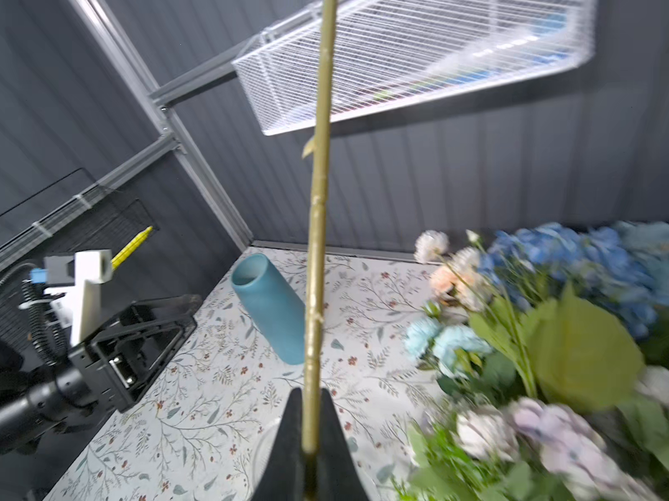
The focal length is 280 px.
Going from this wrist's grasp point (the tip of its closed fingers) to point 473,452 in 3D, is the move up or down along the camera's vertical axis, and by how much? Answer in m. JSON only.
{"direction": "down", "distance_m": 0.125}

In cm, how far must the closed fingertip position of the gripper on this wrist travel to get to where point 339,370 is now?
44.5

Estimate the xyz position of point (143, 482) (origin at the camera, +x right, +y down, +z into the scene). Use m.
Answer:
(-0.343, 0.390, 0.485)

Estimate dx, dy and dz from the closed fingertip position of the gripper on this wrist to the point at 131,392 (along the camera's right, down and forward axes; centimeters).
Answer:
(-16.9, 6.9, 14.0)

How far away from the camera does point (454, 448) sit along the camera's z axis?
291 mm

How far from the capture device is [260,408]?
0.512 metres

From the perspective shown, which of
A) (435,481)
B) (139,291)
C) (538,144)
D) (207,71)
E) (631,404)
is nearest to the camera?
(435,481)

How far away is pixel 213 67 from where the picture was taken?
530 mm

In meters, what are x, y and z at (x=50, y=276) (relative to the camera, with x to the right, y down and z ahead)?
(-0.269, 0.023, 0.244)

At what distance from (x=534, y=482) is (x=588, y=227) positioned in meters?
0.373

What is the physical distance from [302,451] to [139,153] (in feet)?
2.651

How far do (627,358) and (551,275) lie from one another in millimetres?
104

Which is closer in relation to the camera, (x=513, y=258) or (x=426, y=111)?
(x=513, y=258)

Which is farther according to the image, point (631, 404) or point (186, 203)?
point (186, 203)

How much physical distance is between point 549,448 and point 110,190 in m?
0.839

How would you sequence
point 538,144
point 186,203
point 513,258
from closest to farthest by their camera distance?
point 513,258
point 538,144
point 186,203

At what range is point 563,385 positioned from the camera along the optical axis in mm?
324

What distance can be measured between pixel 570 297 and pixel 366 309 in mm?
322

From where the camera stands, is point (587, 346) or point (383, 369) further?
point (383, 369)

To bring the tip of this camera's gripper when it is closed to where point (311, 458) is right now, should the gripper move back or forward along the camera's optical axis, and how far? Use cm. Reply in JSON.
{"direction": "back", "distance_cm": 2.8}

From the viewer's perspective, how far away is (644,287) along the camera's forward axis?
1.149ft

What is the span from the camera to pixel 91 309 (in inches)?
10.25

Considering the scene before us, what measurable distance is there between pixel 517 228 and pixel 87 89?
3.013 ft

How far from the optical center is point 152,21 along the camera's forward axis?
0.544 meters

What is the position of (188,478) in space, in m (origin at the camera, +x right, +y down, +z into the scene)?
(-0.249, 0.362, 0.466)

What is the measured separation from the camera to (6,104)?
46.9cm

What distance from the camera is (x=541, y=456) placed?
0.879ft
